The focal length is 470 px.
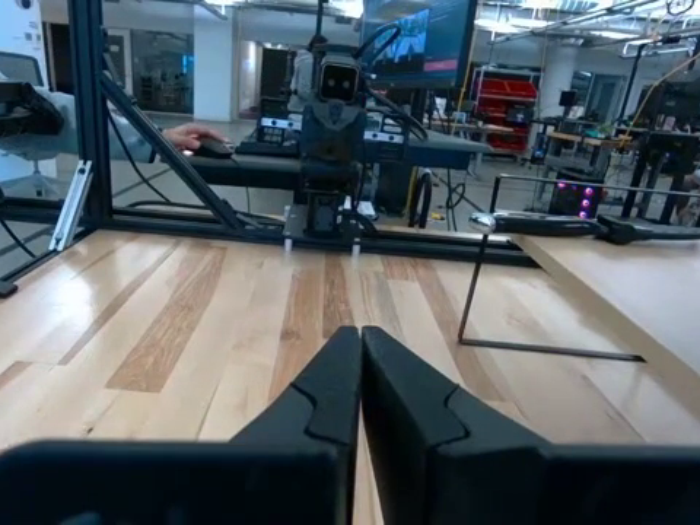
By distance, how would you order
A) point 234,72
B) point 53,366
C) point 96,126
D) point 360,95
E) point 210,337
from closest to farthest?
point 53,366
point 210,337
point 360,95
point 96,126
point 234,72

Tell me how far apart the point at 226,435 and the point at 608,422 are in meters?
0.317

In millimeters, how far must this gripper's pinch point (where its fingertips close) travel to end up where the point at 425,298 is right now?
522

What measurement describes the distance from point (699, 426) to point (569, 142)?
4305 millimetres

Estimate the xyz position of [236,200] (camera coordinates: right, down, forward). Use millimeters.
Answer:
(-264, -144, 1091)

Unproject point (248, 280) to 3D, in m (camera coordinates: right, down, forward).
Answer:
(-0.132, 0.024, 0.607)

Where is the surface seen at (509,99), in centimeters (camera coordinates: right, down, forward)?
(138.5, -141.8, 425.6)

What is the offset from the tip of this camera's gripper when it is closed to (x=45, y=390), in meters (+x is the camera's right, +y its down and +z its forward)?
(-0.241, 0.081, 0.243)

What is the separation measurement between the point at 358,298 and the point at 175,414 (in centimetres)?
29.4

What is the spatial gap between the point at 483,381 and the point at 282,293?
257mm

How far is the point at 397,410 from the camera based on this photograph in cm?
7.4

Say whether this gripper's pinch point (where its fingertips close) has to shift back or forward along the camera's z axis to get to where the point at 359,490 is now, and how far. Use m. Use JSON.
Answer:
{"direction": "forward", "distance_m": 0.197}

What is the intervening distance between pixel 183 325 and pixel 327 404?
44.6 centimetres

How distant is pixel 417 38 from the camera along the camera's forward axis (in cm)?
116.4

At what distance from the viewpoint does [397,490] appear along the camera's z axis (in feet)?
0.250

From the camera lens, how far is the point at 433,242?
821mm

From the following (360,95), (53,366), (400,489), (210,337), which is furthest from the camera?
(360,95)

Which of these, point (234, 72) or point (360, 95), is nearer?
point (360, 95)

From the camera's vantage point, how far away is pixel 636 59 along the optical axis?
4131 mm

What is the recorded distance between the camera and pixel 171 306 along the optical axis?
1.687 feet

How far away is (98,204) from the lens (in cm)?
71.8

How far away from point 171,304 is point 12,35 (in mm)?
3390

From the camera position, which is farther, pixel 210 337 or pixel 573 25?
pixel 573 25

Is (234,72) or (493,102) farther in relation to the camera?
(493,102)

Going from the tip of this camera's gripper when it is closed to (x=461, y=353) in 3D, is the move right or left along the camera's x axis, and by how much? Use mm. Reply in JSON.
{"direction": "right", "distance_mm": 111}

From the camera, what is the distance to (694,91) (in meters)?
3.412

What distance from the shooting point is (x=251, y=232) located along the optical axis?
758 mm
